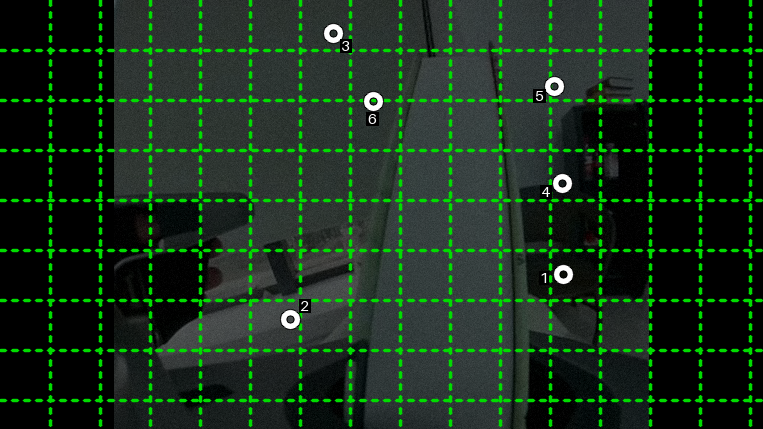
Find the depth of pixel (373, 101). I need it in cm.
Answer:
Approximately 101.6 centimeters
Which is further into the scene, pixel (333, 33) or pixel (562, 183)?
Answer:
Pixel (562, 183)
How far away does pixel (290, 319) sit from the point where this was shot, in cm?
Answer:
Approximately 80.9 centimeters
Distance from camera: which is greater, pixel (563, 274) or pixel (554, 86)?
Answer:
Pixel (554, 86)
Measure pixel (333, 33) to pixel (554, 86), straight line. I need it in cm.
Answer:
Approximately 136.7 centimeters
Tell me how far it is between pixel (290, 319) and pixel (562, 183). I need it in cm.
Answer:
Approximately 166.1 centimeters
